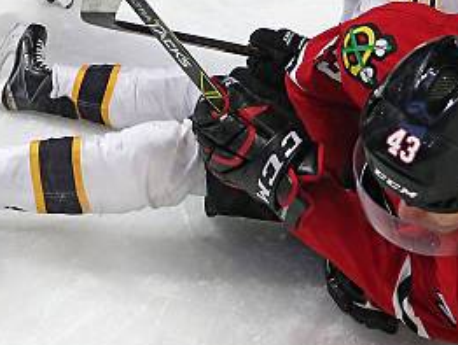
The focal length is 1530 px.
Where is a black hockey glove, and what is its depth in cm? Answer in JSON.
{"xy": [256, 146], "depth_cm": 292.5}
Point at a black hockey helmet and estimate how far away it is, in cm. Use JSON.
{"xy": [446, 128], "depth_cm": 236.7}
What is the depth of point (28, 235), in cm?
316.0
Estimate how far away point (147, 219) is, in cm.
323.6
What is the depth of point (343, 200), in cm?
287.6
